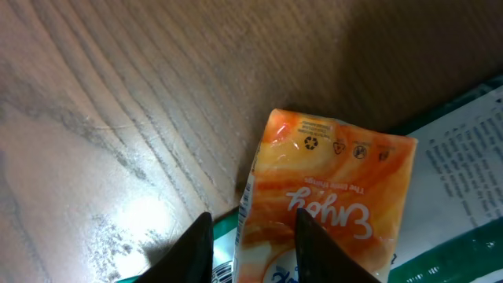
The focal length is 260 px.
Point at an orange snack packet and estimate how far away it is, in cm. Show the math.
Pixel: (332, 167)
Endpoints: (244, 192), (399, 225)
Apparent size = sqrt((399 - 244)^2 + (225 - 192)^2) = 158 px
True size: about 5.2 cm
Distance from the camera = focal length * true size / apparent size = 260 * 5.2 / 158 = 8.6 cm
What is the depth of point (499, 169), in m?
0.107
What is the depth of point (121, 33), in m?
0.113
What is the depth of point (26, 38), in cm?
11.2
